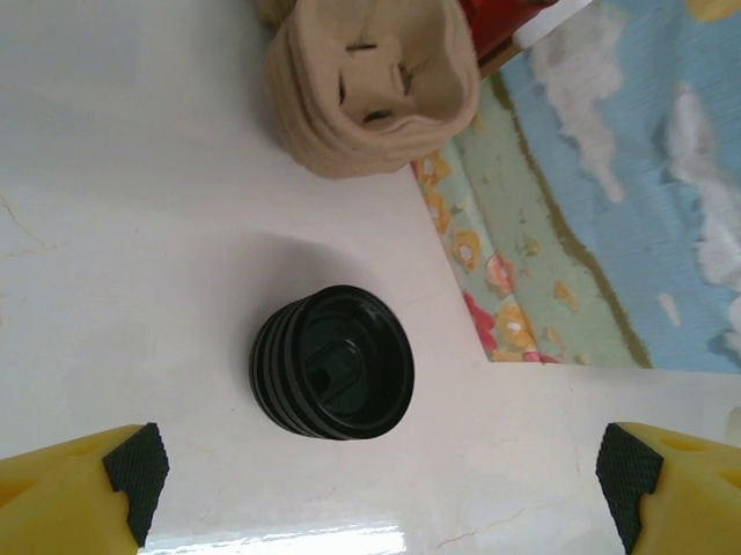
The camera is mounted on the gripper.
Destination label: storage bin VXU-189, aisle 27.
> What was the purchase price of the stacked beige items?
The price of the stacked beige items cannot be determined from the photo.
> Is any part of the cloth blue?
Yes, part of the cloth is blue.
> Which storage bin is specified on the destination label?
The specified storage bin is VXU-189.
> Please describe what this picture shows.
The picture shows a stack of round black lid-like items and a stack of beige molded items on a glossy white surface, beside a colorful cloth and part of a red object, with yellow and black gripper fingers at the lower edges.
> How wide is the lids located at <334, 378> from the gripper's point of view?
10.4 centimeters
